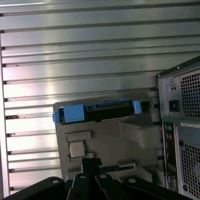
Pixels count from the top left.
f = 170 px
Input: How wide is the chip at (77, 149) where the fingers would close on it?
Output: 3.4 centimetres.
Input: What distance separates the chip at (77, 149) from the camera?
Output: 35.7 centimetres.
